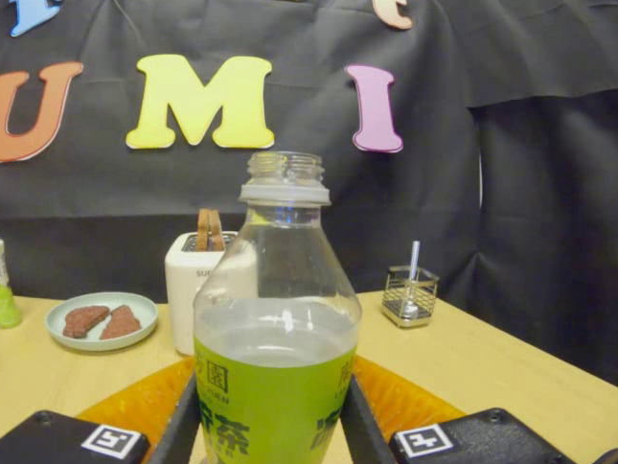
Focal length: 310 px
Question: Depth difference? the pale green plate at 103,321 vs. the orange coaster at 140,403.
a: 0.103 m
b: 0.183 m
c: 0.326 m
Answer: c: 0.326 m

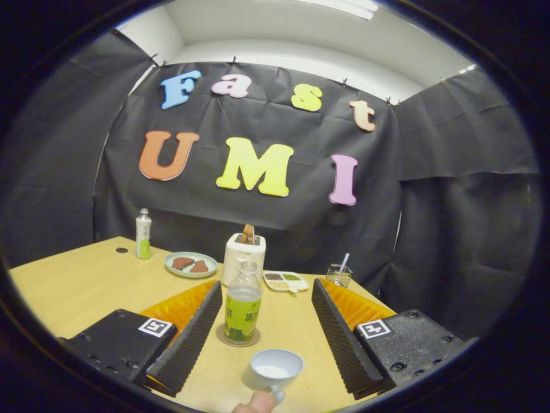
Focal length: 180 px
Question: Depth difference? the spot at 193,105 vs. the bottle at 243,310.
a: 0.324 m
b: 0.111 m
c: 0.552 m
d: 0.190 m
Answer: c: 0.552 m

